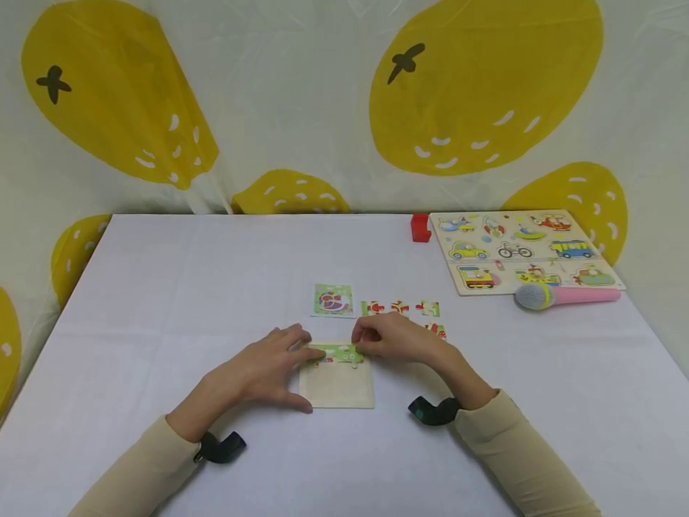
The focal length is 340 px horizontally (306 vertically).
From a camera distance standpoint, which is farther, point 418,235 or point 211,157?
point 418,235

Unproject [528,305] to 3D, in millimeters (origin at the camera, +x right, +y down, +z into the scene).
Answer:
(303, 87, 599)

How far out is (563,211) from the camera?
780mm

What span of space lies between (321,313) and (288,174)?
12.15 inches

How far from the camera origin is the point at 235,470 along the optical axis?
42.7 centimetres

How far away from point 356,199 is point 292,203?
138mm

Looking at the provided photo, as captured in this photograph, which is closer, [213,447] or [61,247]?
[213,447]

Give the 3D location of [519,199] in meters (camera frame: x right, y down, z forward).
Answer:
(0.366, -0.138, 0.758)

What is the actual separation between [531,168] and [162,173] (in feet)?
2.329

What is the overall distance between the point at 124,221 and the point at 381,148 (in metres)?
0.566

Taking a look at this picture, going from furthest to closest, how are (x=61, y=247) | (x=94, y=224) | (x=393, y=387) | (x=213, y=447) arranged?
1. (x=94, y=224)
2. (x=61, y=247)
3. (x=393, y=387)
4. (x=213, y=447)

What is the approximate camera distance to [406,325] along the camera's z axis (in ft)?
1.531

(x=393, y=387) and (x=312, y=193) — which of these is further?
(x=312, y=193)

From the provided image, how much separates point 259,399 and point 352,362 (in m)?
0.164

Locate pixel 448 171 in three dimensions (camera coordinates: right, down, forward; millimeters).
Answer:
(199, -186, 680)

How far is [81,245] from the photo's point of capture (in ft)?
2.044

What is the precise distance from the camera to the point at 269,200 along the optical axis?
2.330 feet

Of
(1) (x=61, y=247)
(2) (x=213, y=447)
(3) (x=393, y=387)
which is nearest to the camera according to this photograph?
(2) (x=213, y=447)

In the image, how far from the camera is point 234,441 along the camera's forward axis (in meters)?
0.423

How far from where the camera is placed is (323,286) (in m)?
0.616

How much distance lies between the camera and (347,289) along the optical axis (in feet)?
2.002

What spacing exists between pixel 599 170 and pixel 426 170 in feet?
0.984

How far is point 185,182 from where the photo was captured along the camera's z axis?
0.631m
